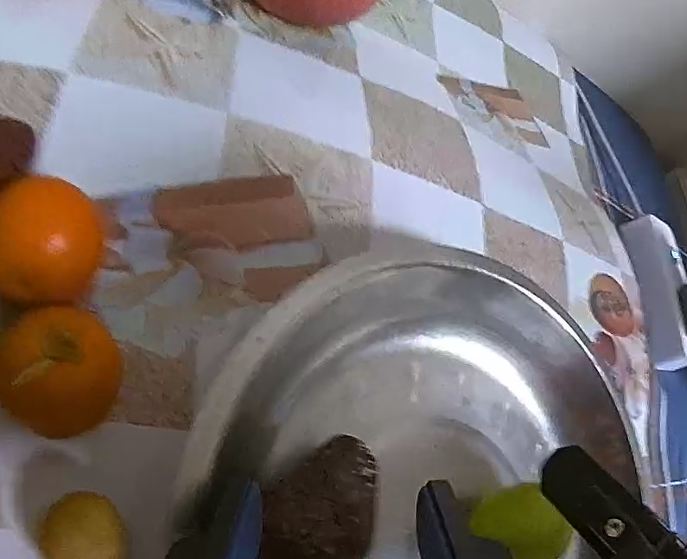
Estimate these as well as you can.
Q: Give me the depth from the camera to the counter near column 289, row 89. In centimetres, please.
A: Close to 23.1 cm.
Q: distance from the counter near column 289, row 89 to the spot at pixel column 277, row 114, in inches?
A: About 0.8 in, straight-line.
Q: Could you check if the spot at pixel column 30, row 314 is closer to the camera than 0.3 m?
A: Yep.
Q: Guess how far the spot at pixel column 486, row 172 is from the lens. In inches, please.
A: It's 11.0 in away.
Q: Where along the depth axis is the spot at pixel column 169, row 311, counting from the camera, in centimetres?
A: Roughly 17.0 cm from the viewpoint.
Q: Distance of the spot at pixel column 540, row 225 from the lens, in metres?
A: Somewhere near 0.289 m.
